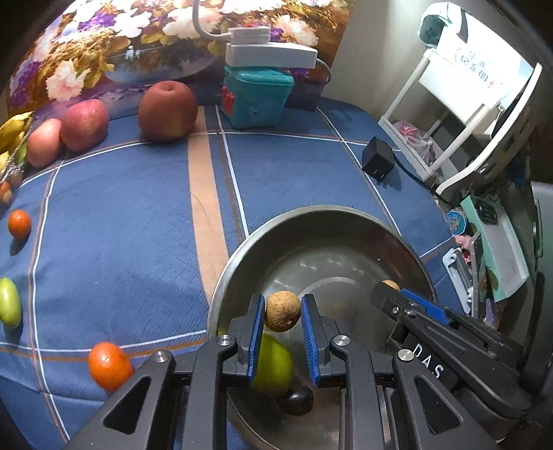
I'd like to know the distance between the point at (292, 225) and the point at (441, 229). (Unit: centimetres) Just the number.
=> 31.5
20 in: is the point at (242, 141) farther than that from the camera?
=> No.
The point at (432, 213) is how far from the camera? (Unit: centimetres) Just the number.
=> 31.9
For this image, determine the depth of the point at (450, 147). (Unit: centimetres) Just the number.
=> 32.1
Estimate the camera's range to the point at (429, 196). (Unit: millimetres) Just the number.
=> 344
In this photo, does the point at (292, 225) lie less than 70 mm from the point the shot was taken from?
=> No.
